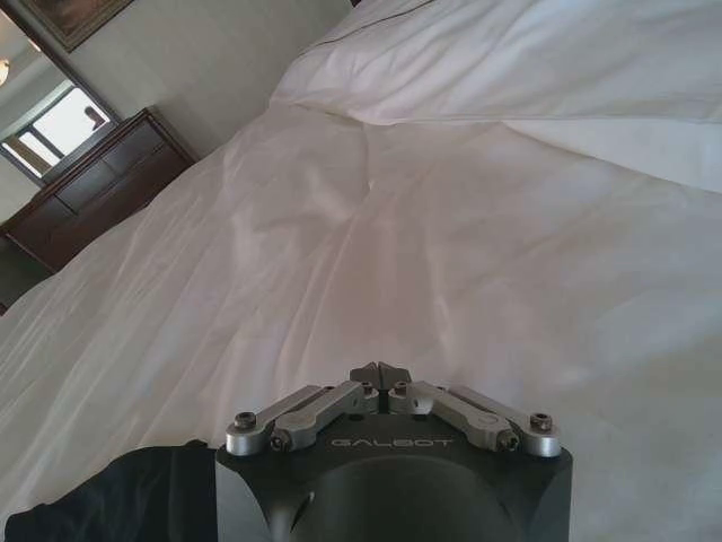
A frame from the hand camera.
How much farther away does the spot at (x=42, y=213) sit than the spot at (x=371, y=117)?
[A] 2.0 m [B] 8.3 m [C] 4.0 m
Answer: [A]
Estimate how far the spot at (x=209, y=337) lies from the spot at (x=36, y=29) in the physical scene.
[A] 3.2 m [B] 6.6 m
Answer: [A]
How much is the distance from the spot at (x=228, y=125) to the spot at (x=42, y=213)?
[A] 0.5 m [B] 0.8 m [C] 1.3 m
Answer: [C]
